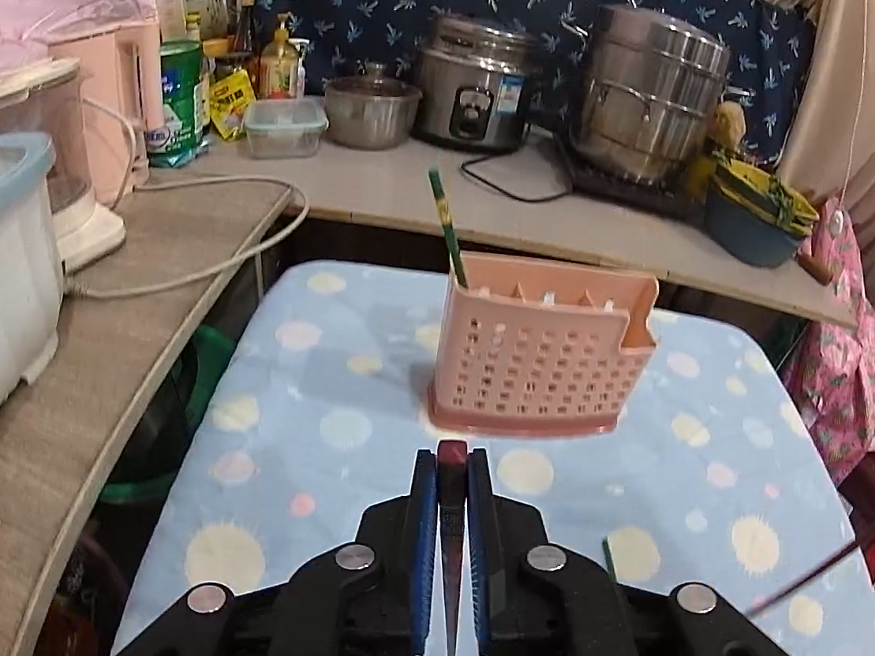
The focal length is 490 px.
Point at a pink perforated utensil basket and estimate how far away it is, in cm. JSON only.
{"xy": [541, 362], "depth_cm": 38.6}
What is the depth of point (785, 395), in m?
0.55
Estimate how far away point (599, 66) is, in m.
0.75
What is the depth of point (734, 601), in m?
0.32
